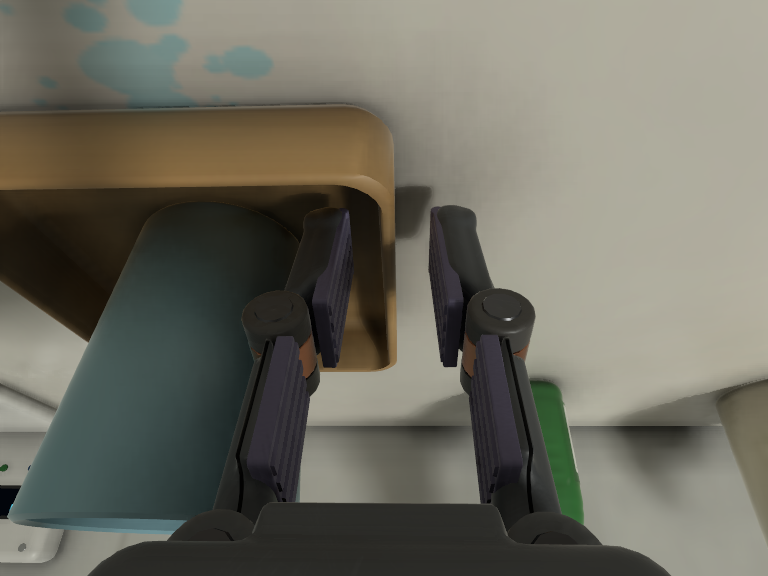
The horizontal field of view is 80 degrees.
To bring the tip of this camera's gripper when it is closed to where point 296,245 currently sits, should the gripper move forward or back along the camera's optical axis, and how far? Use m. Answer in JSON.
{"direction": "forward", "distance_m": 0.031}

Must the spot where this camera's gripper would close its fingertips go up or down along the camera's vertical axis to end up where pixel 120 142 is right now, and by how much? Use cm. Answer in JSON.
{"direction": "up", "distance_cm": 3.1}

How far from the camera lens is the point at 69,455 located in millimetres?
107

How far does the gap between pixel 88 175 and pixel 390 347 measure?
123mm

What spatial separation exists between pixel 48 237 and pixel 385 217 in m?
0.13

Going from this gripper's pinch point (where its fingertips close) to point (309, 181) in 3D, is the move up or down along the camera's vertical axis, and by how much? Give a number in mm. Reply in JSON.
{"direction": "up", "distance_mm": 19}

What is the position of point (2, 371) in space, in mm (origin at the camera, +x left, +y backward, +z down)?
(255, -308, 56)

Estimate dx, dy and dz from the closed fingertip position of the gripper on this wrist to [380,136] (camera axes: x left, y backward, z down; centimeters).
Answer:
(0.3, 1.7, -3.3)

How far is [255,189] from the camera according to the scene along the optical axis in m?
0.15

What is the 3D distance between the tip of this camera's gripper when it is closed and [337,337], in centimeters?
2.9

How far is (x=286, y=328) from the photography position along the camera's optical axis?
9.9cm

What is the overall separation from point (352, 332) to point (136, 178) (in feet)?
0.44

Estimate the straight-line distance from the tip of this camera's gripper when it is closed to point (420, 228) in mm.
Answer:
41

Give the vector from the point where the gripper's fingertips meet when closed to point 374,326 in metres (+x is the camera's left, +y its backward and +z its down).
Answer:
(0.006, -0.090, 0.025)

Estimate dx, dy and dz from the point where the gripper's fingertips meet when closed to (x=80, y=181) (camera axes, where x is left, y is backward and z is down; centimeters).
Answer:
(7.5, 2.6, -2.0)

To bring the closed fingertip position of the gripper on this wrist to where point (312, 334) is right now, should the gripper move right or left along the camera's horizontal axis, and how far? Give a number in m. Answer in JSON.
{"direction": "left", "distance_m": 0.019}

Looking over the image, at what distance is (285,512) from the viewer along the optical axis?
60 mm

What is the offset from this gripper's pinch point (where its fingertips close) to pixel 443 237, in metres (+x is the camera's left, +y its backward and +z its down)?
(-0.015, 0.010, -0.008)

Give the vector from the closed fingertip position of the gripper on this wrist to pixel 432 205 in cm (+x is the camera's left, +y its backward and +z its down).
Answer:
(-1.5, -2.5, -2.3)

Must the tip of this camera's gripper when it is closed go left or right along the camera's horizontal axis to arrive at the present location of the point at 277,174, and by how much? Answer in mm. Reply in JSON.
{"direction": "left", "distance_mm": 27}
